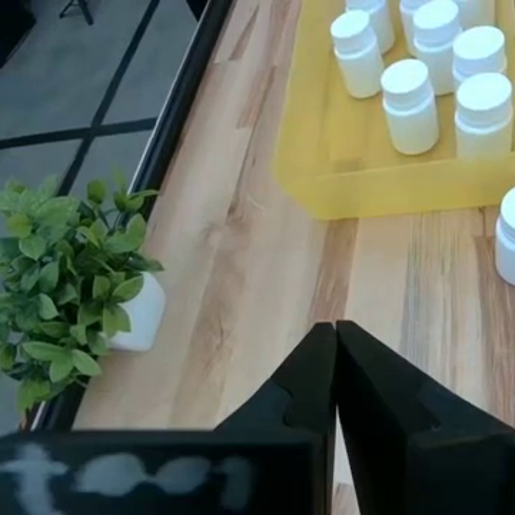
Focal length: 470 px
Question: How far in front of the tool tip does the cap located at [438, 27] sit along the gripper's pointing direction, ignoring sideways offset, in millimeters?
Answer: approximately 305 mm

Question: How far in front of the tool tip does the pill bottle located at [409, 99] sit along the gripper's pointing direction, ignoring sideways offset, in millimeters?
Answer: approximately 269 mm

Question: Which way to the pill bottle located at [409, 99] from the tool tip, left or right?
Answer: right

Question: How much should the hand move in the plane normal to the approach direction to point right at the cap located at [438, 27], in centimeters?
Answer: right: 9.9 cm / up: 10.5 cm

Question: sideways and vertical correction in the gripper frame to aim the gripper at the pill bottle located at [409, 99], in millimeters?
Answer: right: 73 mm / up: 52 mm

